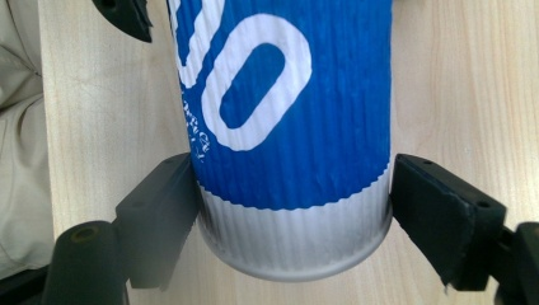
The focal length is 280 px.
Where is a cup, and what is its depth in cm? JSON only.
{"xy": [284, 60], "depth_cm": 5.2}
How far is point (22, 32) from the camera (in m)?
0.26
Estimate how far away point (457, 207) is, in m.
0.07
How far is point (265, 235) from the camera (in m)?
0.07
